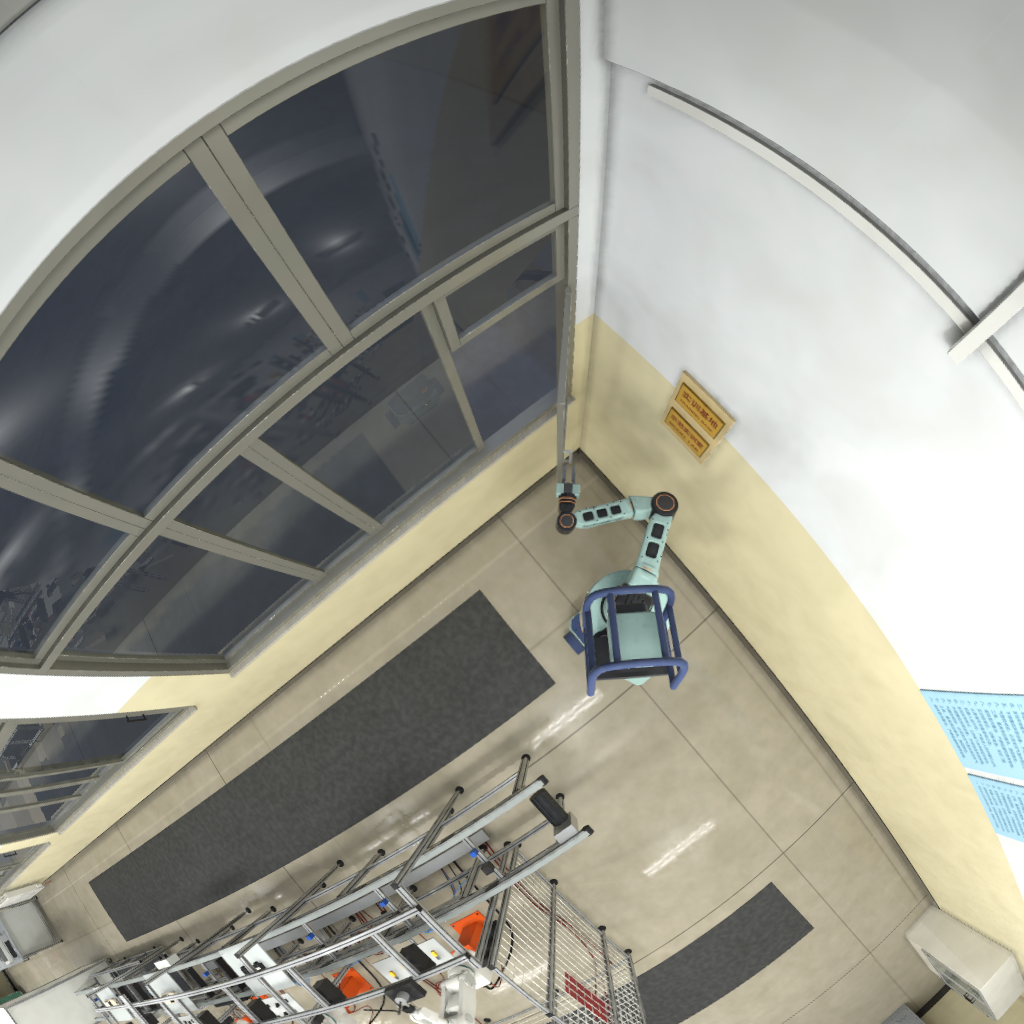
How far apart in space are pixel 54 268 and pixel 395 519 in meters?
1.815

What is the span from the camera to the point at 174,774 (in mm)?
2750

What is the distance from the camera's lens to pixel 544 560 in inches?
120.99

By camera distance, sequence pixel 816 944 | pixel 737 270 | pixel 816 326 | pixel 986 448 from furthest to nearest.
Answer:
1. pixel 816 944
2. pixel 737 270
3. pixel 816 326
4. pixel 986 448

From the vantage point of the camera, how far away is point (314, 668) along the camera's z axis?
301.2 centimetres

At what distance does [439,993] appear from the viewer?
7.418 feet

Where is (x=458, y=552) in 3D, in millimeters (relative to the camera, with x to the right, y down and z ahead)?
(-355, 269, 3136)

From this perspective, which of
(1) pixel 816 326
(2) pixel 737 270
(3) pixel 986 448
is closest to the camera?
(3) pixel 986 448

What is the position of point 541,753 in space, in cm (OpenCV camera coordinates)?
(18.7, 153.2, 275.4)

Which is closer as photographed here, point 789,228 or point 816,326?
point 789,228

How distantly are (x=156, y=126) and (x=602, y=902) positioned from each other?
12.783ft

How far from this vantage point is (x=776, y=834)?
2418 millimetres

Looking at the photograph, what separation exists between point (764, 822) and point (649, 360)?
306.0cm

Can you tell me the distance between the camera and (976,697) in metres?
0.952

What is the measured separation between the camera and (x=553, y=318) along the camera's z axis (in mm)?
3548

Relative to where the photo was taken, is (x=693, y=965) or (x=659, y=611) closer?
(x=659, y=611)

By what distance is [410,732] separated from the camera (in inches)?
112.21

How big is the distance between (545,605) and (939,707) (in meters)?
2.305

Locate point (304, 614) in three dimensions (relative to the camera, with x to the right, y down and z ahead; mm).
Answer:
(-1018, 503, 2149)

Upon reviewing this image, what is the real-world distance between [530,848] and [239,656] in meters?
2.167

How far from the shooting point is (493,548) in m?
3.123

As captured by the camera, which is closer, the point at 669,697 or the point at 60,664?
the point at 60,664

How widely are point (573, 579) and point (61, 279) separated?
2.920m
